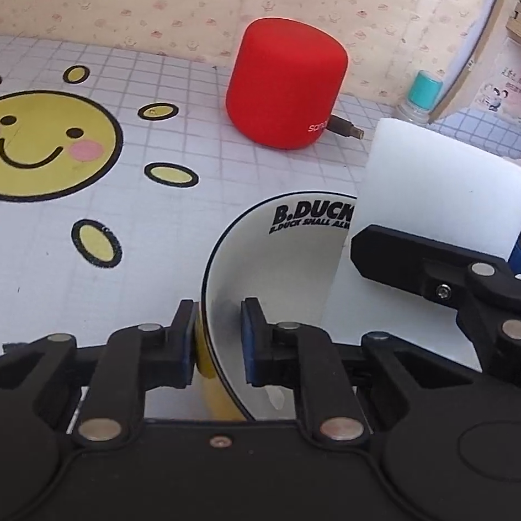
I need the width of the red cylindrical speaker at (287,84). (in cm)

About 7.6 cm.

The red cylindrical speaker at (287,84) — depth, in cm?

About 26.0 cm.

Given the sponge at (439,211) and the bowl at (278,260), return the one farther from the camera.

The bowl.

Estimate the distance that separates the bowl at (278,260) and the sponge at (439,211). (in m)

About 0.063 m.

